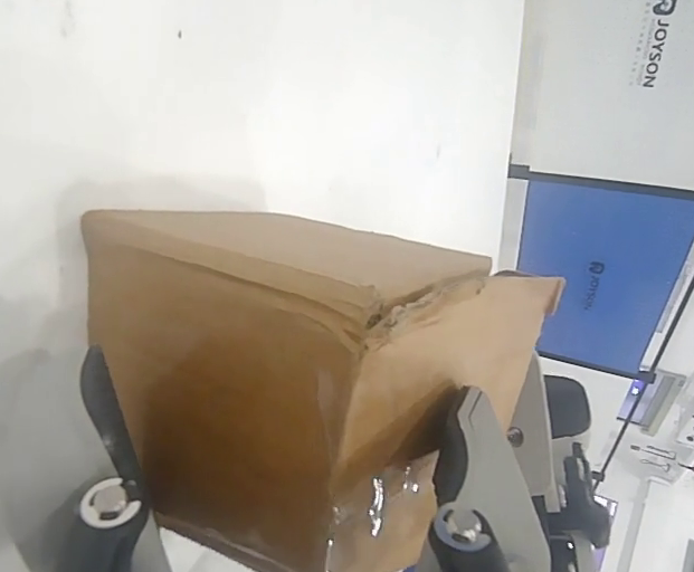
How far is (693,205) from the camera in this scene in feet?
10.133

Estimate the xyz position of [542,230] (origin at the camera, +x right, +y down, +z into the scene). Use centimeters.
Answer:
(122.2, -33.2, 360.7)

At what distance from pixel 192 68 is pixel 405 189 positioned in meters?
0.184

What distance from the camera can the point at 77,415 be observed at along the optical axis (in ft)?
0.306

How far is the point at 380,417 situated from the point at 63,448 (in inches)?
2.40

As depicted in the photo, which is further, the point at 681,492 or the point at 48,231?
the point at 681,492

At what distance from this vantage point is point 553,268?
12.252 feet

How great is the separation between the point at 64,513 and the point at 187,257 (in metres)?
0.055

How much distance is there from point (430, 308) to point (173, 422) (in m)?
0.061

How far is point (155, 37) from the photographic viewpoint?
14.3cm

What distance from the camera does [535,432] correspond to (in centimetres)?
16.5

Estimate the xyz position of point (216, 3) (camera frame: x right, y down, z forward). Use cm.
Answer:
(-3.6, -7.7, 16.1)

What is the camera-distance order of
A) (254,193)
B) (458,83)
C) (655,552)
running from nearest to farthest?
(254,193) → (458,83) → (655,552)

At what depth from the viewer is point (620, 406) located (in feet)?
13.927

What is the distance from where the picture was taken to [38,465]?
0.286 ft

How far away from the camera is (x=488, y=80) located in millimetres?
428

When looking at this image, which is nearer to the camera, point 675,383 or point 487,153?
point 487,153
